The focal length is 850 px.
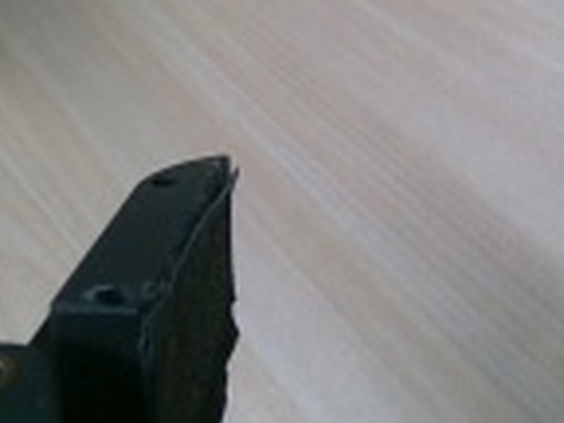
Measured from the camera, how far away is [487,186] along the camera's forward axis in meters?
0.183

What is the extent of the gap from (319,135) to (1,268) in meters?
0.095

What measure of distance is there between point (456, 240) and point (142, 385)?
118 millimetres

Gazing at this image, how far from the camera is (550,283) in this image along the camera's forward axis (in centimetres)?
16.7

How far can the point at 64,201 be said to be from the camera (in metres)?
0.239

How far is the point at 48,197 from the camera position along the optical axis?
0.242 meters

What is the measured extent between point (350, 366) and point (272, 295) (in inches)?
1.05

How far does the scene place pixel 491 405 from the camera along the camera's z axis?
16.1cm

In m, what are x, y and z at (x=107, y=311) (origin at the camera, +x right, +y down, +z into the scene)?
(-0.014, 0.008, 0.071)

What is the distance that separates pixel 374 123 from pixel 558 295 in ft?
0.207

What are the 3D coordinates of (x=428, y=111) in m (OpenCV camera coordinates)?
(0.035, -0.024, 0.198)

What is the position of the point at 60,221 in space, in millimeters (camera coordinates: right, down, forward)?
(-59, 2, 236)

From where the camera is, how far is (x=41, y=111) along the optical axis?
0.261 metres

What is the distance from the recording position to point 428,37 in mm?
208

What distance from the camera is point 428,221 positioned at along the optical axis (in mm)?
185

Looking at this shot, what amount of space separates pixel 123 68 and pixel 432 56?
0.318ft

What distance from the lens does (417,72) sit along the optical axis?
205mm
